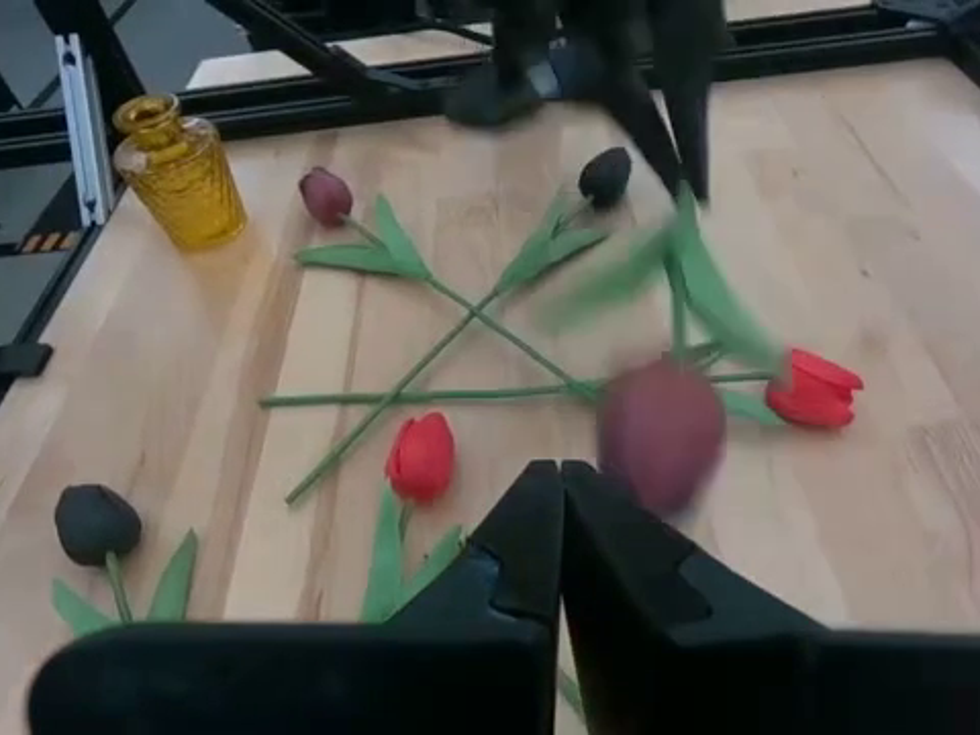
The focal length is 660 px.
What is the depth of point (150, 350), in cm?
43.7
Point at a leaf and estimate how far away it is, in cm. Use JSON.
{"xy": [168, 603], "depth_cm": 31.2}
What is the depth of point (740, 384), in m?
0.361
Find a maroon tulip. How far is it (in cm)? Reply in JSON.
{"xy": [327, 197], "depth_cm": 48.4}
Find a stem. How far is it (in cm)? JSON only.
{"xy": [111, 558], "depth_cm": 32.3}
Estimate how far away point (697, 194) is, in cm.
29.3
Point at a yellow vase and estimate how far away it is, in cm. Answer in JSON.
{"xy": [168, 160], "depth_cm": 45.6}
